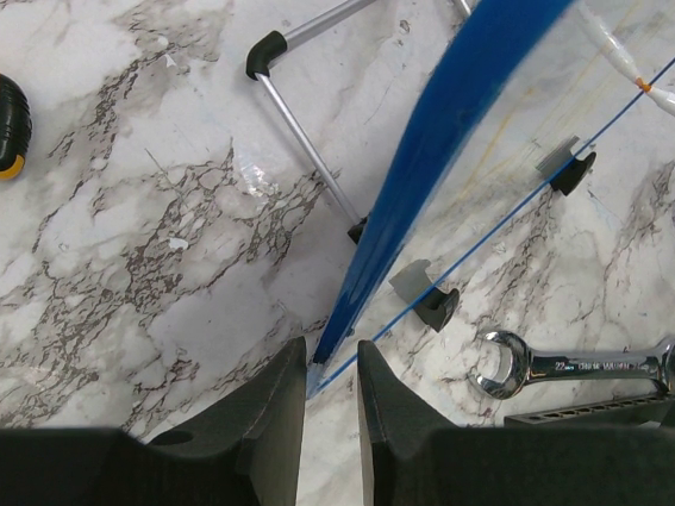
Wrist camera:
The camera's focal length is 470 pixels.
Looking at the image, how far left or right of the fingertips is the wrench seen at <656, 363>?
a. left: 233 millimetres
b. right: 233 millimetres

b

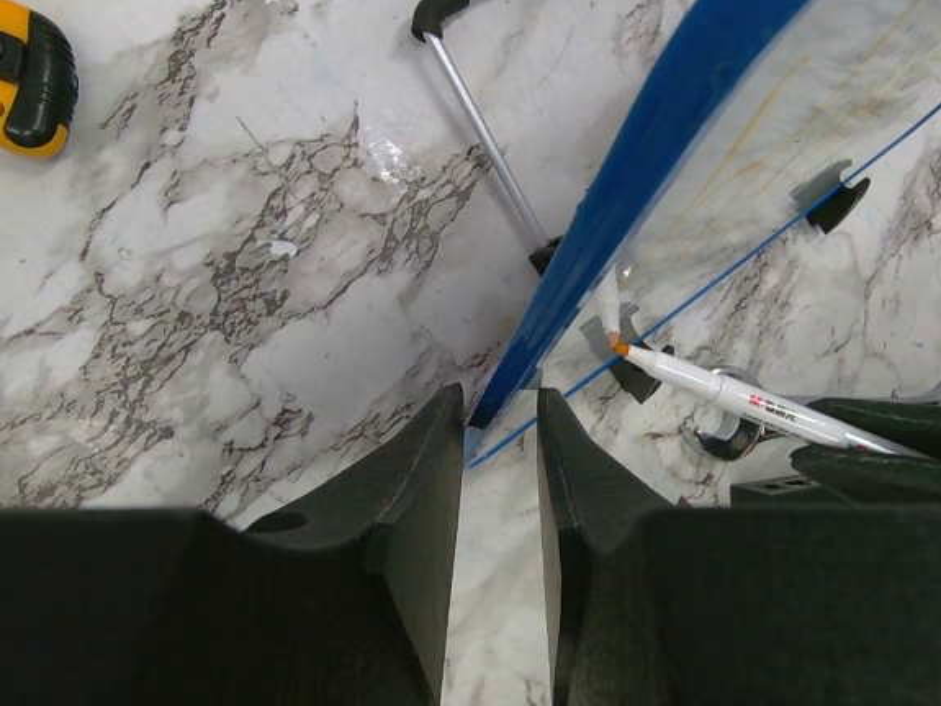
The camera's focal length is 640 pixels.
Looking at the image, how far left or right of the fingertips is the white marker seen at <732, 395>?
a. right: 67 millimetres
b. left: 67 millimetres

a

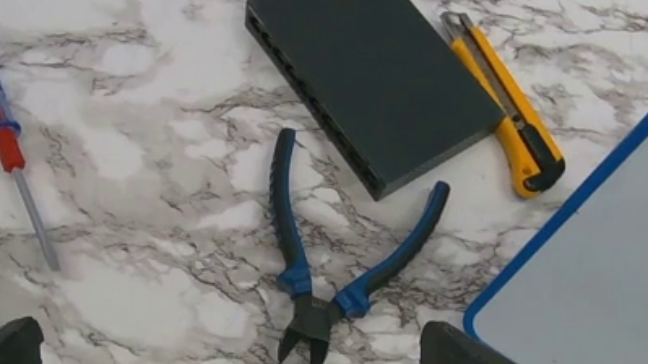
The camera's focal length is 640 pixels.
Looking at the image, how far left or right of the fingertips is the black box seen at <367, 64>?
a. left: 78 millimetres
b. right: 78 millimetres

b

